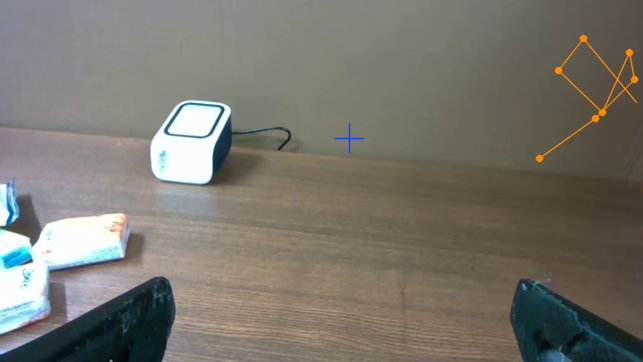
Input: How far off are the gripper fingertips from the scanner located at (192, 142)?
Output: That's about 450 mm.
